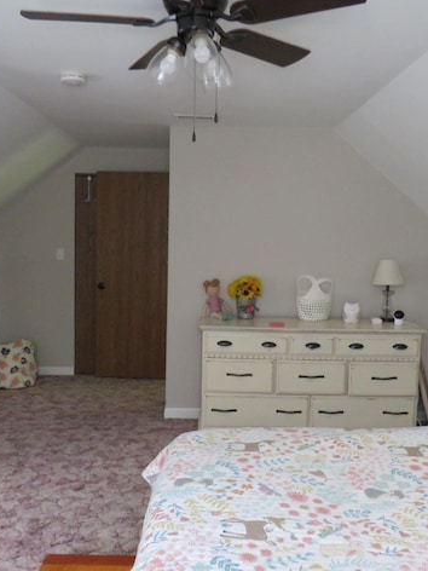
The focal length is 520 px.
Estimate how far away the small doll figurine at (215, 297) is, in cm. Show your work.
Edge pixels: (216, 278), (219, 319)
Physical size ≈ 30.3 cm
Size in pixels = √((219 - 216)² + (319 - 278)²) = 41 px
Depth = focal length × physical size / size in pixels = 520 × 30.3 / 41 = 384.3 cm
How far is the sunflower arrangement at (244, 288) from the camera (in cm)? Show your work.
Edge pixels: (227, 287), (262, 287)
Physical size ≈ 25.7 cm
Size in pixels = 262 - 227 = 35 px
Depth = focal length × physical size / size in pixels = 520 × 25.7 / 35 = 381.8 cm
